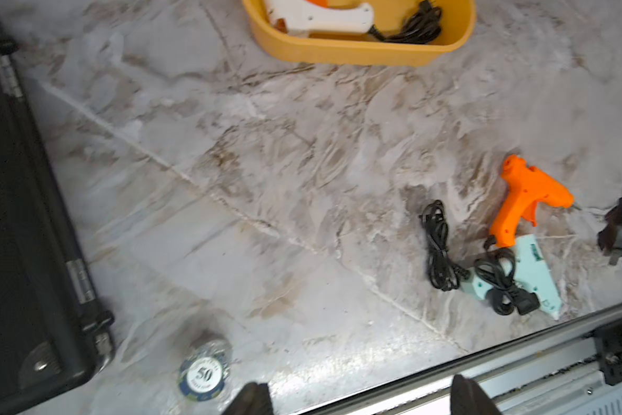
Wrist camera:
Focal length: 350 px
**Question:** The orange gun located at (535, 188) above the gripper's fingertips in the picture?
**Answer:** yes

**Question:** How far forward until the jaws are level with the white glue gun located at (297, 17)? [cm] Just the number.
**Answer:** 33.7

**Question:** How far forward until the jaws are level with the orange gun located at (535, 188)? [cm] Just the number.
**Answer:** 33.3

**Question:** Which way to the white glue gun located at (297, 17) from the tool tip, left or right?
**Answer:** left

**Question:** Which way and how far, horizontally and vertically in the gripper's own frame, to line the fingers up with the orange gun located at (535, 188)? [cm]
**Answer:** 21.4 to the right, then 10.0 down

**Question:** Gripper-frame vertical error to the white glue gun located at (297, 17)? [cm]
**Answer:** 7.9 up

